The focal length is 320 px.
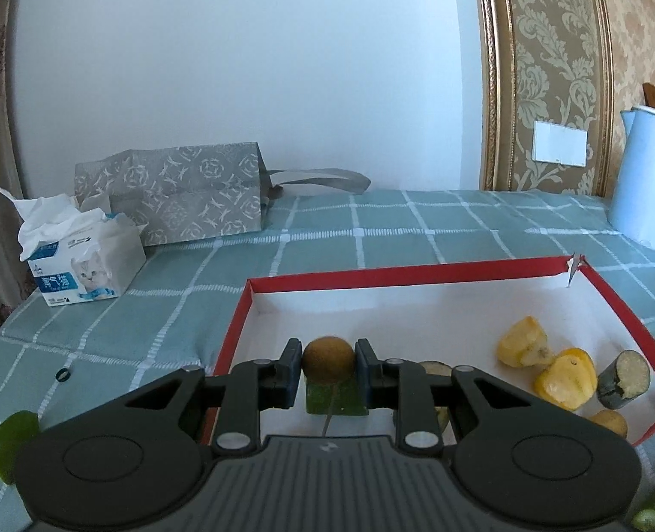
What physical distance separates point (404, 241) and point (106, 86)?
0.779 m

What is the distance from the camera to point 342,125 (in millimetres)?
642

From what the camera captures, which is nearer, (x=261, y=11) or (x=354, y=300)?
(x=354, y=300)

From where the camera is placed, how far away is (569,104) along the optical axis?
0.510 meters

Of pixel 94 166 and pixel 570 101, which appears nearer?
pixel 94 166

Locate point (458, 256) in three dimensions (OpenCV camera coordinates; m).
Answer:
(0.148, -0.011, 0.342)

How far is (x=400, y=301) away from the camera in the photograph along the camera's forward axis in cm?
26.6

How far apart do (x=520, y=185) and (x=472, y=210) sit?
0.888ft

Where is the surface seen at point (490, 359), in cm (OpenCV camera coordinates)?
(11.9, 6.8, 20.6)

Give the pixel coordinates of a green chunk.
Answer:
[341, 399]

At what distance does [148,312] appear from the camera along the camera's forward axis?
284mm

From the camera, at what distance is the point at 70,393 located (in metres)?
0.189

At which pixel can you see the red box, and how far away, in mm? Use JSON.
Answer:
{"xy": [460, 268], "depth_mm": 262}

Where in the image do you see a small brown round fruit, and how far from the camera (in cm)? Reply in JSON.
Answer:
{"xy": [328, 360], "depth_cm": 13.2}

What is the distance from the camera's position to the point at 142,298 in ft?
1.006

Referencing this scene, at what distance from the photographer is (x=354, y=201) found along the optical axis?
0.509 metres

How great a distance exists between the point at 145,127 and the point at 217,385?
0.755 m

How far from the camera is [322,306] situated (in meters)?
0.267

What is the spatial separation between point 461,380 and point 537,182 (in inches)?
28.36

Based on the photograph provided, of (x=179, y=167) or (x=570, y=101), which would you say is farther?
(x=570, y=101)
